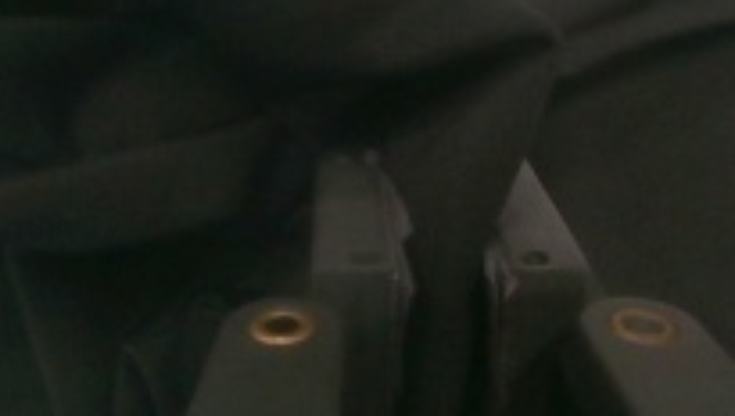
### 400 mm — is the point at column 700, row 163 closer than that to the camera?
yes

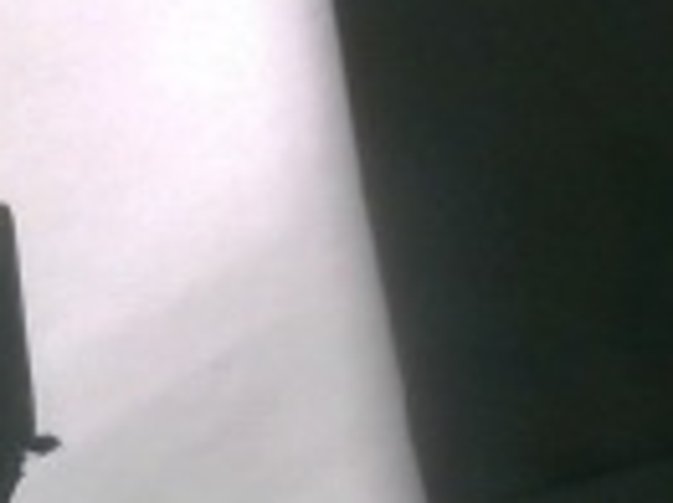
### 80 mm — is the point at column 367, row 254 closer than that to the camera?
no

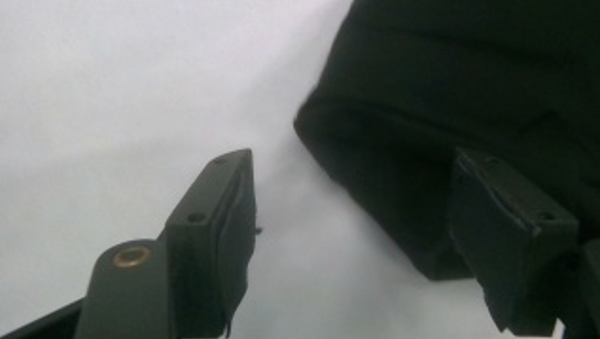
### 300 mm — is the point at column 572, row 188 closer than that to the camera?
yes

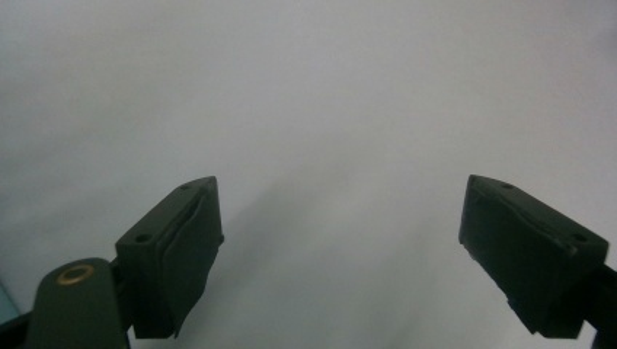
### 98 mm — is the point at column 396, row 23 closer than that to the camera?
no

